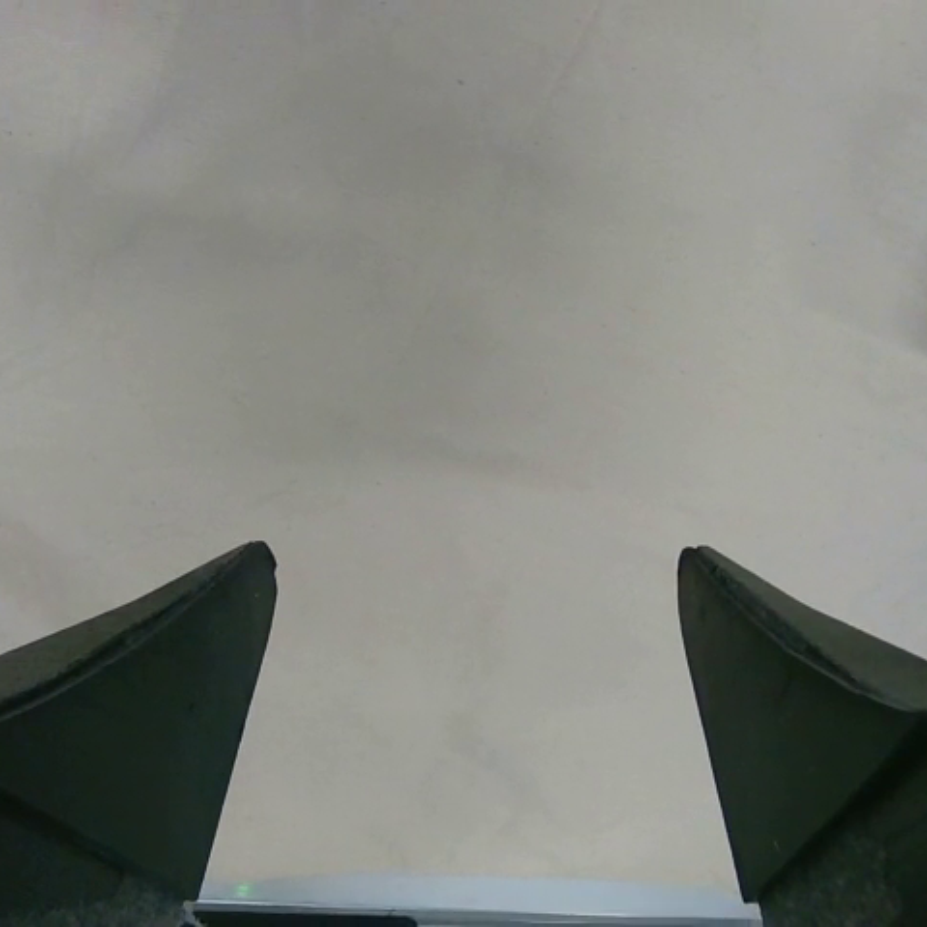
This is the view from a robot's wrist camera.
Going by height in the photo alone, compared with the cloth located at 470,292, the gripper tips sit lower.
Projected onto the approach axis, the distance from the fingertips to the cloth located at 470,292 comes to 0.11m.
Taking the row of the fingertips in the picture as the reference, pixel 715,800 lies below it.
